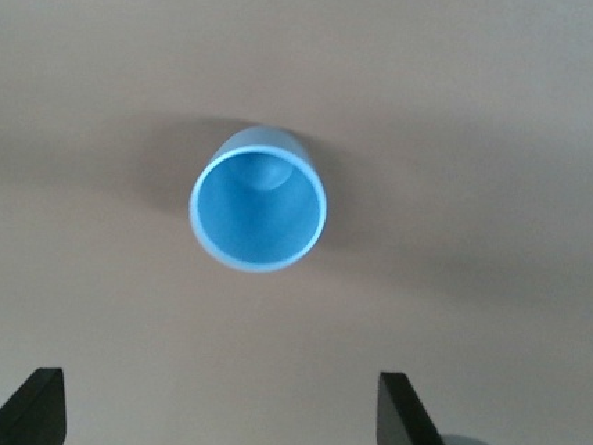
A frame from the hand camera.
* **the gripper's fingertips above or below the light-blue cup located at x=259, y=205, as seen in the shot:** Below
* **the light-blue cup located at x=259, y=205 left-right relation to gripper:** Right
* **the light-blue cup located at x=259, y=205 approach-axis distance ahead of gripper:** 9 inches
